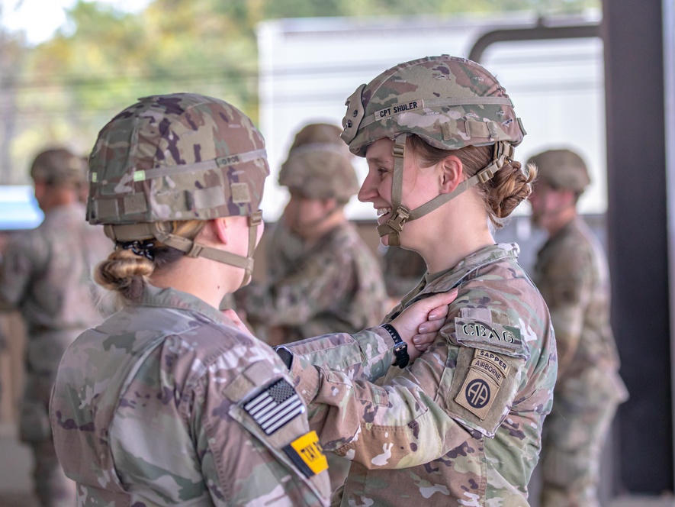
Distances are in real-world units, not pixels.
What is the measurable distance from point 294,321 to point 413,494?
15.8 feet

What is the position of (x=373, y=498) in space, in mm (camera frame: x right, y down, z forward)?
(75, 515, 3756)

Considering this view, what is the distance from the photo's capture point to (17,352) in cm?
1325

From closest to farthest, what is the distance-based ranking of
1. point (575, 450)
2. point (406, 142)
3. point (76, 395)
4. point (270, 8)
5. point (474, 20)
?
point (76, 395), point (406, 142), point (575, 450), point (474, 20), point (270, 8)

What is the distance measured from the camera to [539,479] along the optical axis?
1224 cm

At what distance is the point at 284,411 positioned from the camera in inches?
113

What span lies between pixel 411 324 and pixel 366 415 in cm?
43

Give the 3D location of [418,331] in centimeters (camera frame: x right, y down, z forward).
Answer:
(17, 16, 374)

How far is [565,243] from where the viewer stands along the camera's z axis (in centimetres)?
976

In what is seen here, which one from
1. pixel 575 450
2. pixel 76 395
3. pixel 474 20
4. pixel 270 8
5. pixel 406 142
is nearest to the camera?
pixel 76 395

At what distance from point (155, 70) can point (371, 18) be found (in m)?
5.03

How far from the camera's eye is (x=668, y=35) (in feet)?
32.9

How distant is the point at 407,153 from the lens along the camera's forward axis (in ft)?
12.5

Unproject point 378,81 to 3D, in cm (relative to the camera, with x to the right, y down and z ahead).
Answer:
(9, -37, 383)

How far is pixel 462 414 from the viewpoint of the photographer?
11.3ft

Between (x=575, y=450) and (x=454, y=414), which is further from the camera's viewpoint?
(x=575, y=450)

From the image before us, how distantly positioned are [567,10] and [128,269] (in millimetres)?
29829

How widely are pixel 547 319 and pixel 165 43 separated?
29.8 metres

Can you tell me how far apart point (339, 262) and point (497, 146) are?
4.79 metres

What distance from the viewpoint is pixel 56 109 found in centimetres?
2621

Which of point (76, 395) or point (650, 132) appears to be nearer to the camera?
point (76, 395)

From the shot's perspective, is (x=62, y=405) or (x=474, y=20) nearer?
(x=62, y=405)

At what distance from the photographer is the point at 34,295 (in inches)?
398
